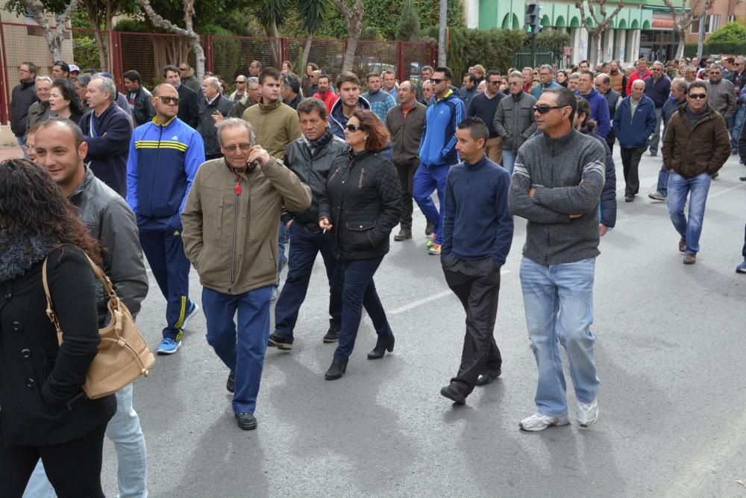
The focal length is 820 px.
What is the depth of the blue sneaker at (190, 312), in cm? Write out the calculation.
Opposite edges: (191, 300), (182, 328)
Actual size across the view ~ 25.2 cm
Size in the image = sqrt((191 - 182)**2 + (328 - 300)**2) = 29 px
Distance from the camera = focal length * actual size / size in the image = 820 * 25.2 / 29 = 712.6 cm
